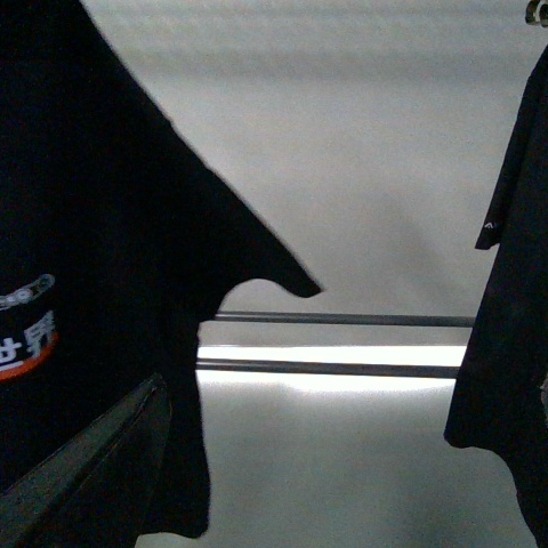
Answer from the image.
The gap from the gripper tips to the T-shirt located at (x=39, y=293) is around 32.2 cm.
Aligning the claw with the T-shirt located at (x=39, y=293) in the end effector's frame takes 21.2 cm to the left and 11.2 cm down.
